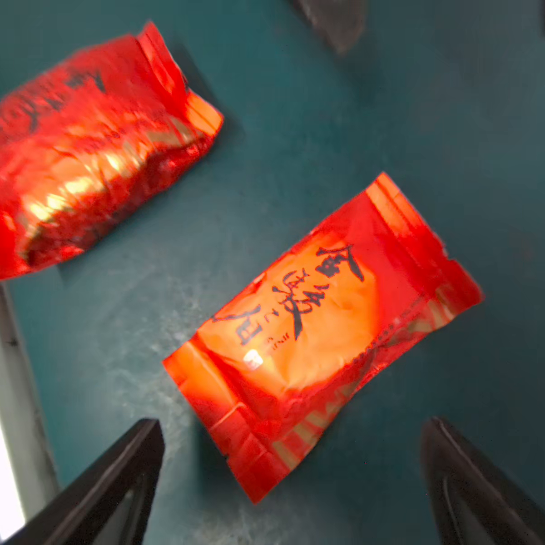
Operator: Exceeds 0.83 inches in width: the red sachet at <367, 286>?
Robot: Yes.
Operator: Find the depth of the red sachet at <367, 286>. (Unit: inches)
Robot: 4.2 inches.
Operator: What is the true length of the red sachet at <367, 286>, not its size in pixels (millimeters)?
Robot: 101 millimeters.
